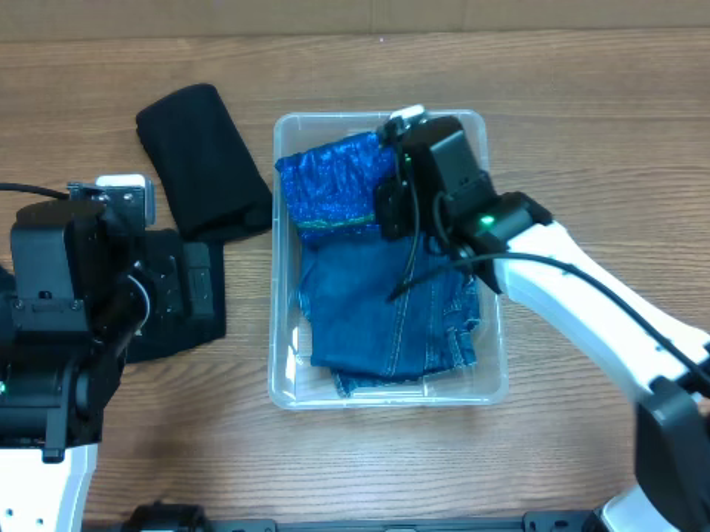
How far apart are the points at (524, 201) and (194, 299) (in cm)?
30.5
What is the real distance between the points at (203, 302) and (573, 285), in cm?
31.5
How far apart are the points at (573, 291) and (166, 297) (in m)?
0.335
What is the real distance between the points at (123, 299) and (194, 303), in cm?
8.7
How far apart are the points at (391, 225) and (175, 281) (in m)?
0.263
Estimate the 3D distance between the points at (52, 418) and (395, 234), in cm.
43.1
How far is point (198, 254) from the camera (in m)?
0.591
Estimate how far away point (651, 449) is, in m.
0.456
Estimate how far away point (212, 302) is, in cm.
60.0
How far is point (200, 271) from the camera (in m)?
0.590
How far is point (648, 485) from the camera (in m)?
0.493
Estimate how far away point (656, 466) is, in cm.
46.4
